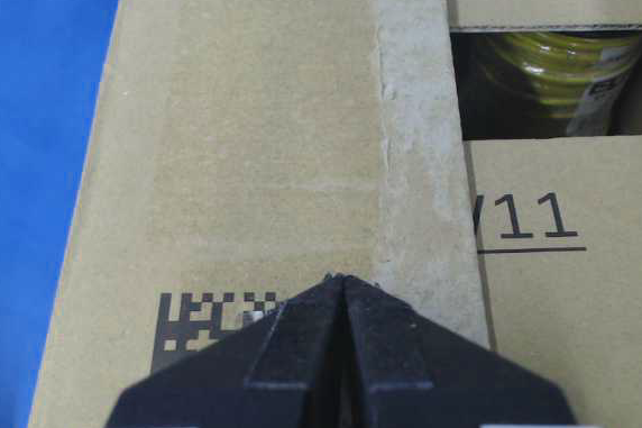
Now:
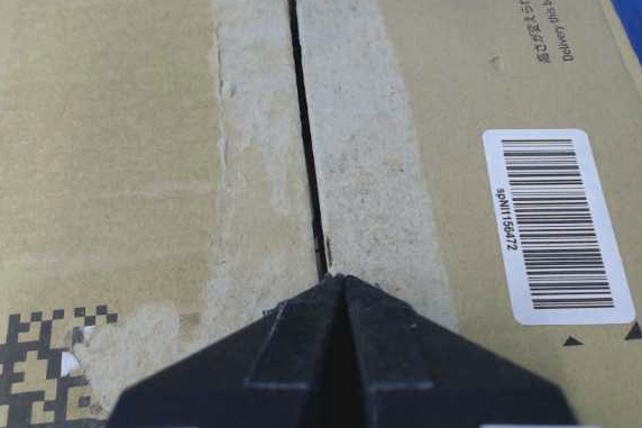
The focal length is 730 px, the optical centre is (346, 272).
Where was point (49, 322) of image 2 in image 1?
[220, 304]
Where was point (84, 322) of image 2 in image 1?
[254, 307]
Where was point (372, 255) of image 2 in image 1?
[535, 266]
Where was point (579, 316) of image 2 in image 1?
out of view
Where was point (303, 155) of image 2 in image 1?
[465, 162]
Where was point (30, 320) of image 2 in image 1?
[202, 300]
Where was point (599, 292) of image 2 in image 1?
out of view
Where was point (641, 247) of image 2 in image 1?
out of view
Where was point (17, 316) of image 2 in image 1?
[189, 295]
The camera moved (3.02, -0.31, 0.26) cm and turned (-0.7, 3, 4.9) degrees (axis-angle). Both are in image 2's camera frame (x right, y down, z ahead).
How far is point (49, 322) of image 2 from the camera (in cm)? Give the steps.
Match in image 1: (220, 304)
Lens distortion: small
With the camera's turn undone = (220, 304) rotated by (0.7, -3, -4.9) degrees = (183, 308)
Shift in x = 183 - 49 = 134 px
Pixels from centre = 183 - 346 = -163 px
Depth = (focal length * move right - pixels from centre * move ahead) / shift = (730 * 3.02 - (-163) * 0.26) / 134 = (2204.6 - (-42.38)) / 134 = 2246.98 / 134 = 16.8 cm
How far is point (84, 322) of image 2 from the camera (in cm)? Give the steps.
Match in image 1: (254, 307)
Lens distortion: small
With the camera's turn undone = (254, 307) rotated by (0.7, -3, -4.9) degrees = (218, 308)
Shift in x = 218 - 84 = 134 px
Pixels from centre = 218 - 346 = -128 px
Depth = (focal length * move right - pixels from centre * move ahead) / shift = (730 * 3.02 - (-128) * 0.26) / 134 = (2204.6 - (-33.28)) / 134 = 2237.88 / 134 = 16.7 cm
